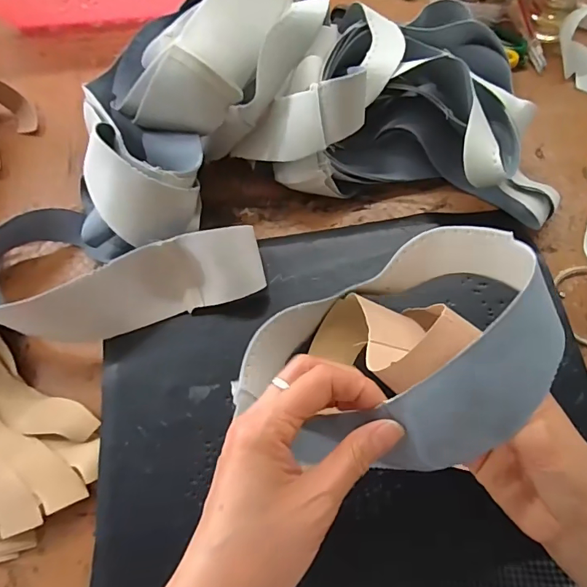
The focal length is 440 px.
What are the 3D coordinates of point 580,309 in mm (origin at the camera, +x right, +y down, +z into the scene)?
(284, 15, 395)

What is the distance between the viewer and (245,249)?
1.354 feet

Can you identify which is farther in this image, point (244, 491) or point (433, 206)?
point (433, 206)

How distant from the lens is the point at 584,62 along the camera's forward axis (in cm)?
50.0

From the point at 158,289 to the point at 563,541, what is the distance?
0.361 metres

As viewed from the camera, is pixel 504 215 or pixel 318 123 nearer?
pixel 318 123

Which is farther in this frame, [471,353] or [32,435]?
[32,435]

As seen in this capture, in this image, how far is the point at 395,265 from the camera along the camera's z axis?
35.9 centimetres

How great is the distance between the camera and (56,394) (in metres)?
0.437

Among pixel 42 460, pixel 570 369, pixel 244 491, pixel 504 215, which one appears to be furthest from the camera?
pixel 504 215

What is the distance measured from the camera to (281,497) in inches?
8.11

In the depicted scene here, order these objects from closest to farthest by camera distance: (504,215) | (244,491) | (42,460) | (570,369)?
(244,491) → (570,369) → (42,460) → (504,215)

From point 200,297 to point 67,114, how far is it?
0.317 metres

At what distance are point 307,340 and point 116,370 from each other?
0.549ft

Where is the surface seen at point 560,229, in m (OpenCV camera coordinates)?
(0.285, -0.069, 0.430)

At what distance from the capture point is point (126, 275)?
1.328 ft

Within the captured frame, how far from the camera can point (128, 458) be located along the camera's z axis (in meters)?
0.383

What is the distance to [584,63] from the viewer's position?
500 millimetres

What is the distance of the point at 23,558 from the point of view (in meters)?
0.385

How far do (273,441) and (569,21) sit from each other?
0.599 m

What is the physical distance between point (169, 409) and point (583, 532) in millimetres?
315

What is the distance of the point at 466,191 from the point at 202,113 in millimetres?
275

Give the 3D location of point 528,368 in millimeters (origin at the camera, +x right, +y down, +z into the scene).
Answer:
(131, 42, 228)
